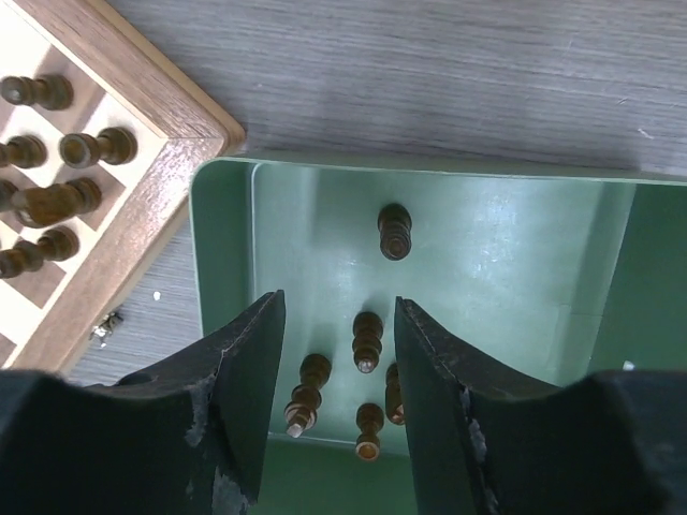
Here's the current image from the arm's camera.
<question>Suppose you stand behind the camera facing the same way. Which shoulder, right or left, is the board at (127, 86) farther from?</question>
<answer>right</answer>
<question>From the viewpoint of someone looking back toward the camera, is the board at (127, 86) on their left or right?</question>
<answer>right</answer>
